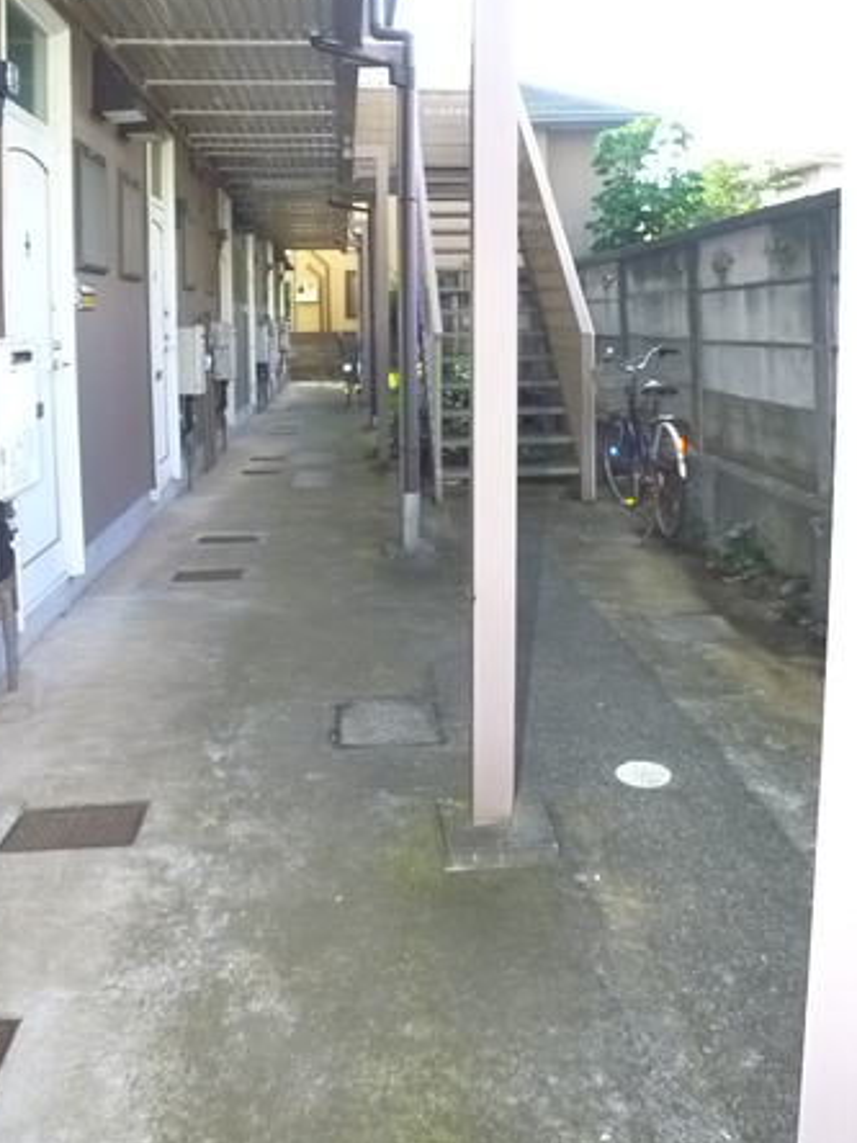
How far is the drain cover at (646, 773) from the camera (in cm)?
342.2
